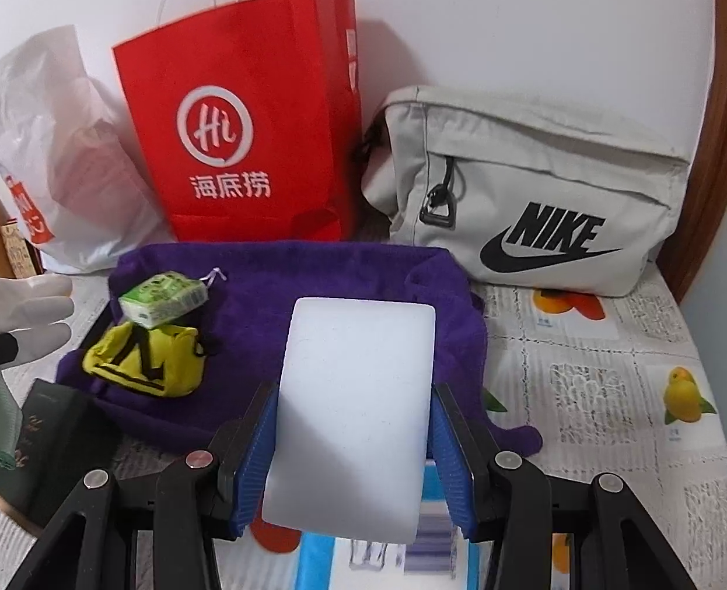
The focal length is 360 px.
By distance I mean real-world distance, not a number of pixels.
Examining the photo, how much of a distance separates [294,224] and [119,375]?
22.3cm

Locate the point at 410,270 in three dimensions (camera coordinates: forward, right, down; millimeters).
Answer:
(324, 43, -22)

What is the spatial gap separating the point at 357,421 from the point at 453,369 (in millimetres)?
149

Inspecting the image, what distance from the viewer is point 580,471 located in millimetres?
204

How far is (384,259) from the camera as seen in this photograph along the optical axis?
1.094 ft

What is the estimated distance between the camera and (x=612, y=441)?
21.6 cm

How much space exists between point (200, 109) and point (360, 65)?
0.18 m

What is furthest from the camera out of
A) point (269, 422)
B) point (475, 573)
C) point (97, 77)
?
point (97, 77)

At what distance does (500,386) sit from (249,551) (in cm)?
22.3

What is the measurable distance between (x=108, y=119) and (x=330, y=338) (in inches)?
19.52

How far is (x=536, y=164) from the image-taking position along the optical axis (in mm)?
269

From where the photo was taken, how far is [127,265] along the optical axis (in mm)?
338

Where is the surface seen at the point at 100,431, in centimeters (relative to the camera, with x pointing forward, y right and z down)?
(20.6, -20.1, 10.5)

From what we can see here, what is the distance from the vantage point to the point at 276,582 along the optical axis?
0.17 metres

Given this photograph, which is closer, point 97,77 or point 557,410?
point 557,410

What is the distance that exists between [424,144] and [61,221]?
406 millimetres

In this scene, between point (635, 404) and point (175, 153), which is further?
point (175, 153)

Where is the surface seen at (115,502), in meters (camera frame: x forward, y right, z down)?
(0.055, -0.054, 0.046)

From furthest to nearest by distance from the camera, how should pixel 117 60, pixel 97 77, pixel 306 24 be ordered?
pixel 97 77, pixel 117 60, pixel 306 24

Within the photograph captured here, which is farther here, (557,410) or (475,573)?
(557,410)

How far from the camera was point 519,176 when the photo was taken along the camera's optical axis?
0.28m

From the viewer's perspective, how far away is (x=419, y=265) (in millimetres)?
319

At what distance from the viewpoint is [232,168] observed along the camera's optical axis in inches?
12.73
